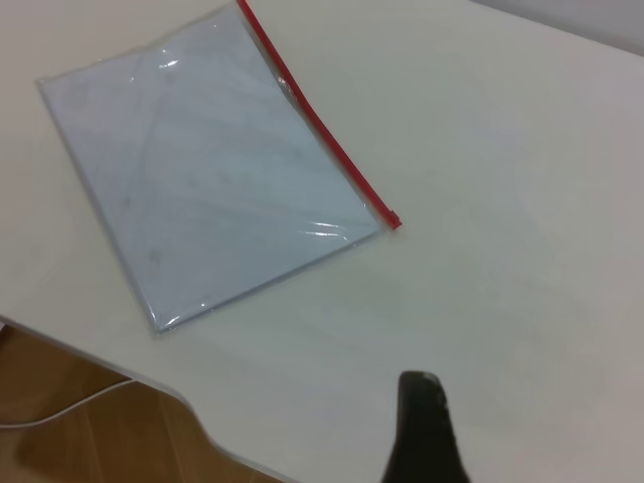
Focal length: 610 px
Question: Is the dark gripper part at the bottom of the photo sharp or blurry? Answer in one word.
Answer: Blurry

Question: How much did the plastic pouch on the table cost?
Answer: I can't tell from the photo how much the pouch cost.

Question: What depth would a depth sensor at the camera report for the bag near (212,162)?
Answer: Seen from the camera, the bag near (212,162) lies at a depth of 582 mm.

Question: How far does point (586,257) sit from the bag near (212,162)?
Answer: The Euclidean distance from the bag near (212,162) to point (586,257) measures 354 mm.

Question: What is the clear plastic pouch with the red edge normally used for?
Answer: It is normally used for holding and protecting papers or other small flat items.

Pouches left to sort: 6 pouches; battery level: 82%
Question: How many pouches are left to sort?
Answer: There are 6 pouches left to sort.

